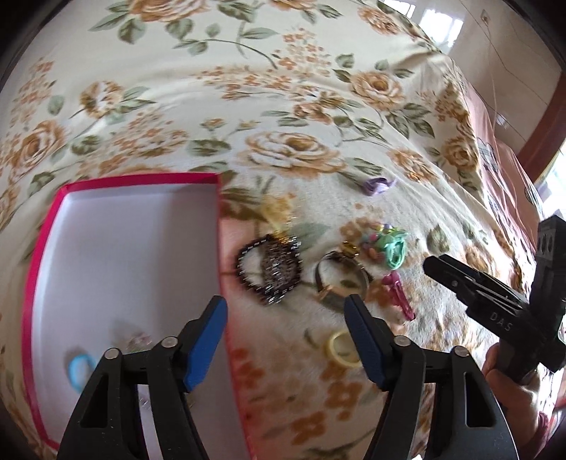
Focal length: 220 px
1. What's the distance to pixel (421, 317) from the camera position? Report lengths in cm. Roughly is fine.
Approximately 21 cm
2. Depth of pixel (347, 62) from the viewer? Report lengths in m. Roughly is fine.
Approximately 0.43 m
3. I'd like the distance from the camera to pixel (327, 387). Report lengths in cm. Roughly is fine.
Approximately 15 cm
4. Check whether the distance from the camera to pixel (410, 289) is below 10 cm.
No
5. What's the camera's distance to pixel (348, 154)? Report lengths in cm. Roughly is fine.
Approximately 35 cm
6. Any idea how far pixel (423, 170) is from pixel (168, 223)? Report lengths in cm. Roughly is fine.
Approximately 49 cm
